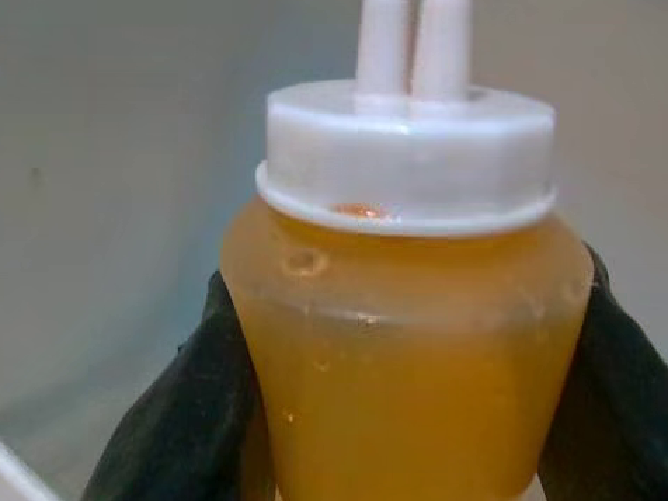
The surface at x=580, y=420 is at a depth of 6.5 cm.
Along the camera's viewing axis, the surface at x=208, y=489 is 5.7 cm out.
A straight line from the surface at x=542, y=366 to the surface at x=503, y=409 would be 0.7 cm long.
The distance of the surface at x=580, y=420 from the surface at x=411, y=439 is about 2.1 cm.
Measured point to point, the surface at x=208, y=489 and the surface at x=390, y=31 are 5.9 cm apart.
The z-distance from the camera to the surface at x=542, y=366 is 6.3 cm.
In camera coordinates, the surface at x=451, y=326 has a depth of 5.6 cm.
